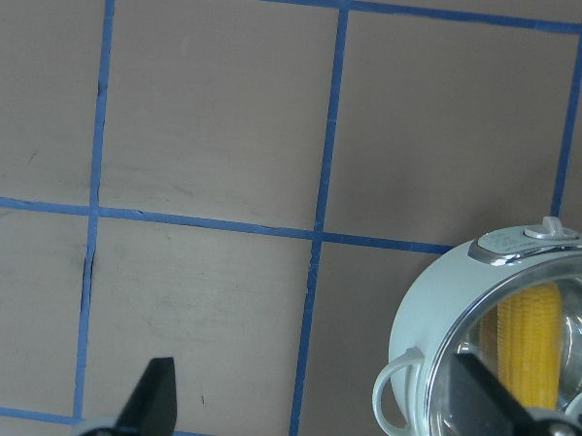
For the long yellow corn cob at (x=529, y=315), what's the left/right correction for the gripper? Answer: It's 20.5 cm right.
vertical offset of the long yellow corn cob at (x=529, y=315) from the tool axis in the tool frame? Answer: The gripper should go 6.0 cm down.
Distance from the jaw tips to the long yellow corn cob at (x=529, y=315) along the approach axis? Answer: 21.6 cm along the approach axis.
